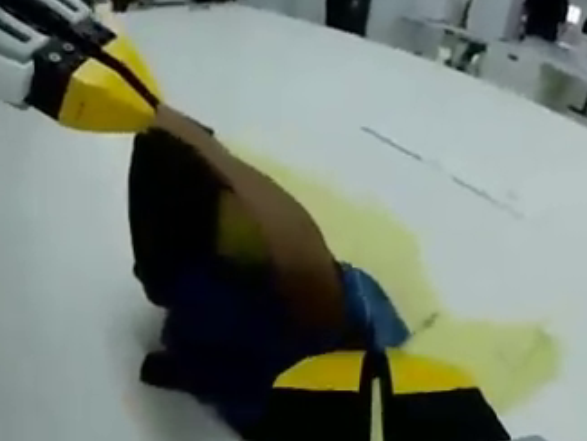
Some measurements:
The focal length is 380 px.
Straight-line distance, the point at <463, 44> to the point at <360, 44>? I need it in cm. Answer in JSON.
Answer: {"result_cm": 244}
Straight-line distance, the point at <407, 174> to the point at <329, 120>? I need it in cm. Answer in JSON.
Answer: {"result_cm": 19}
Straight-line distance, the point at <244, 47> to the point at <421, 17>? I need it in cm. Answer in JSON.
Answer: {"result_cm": 202}
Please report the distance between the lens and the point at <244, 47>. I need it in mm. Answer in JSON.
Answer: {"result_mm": 993}
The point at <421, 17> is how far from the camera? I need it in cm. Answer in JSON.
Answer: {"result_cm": 240}
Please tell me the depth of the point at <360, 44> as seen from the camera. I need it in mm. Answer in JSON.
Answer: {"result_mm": 1180}
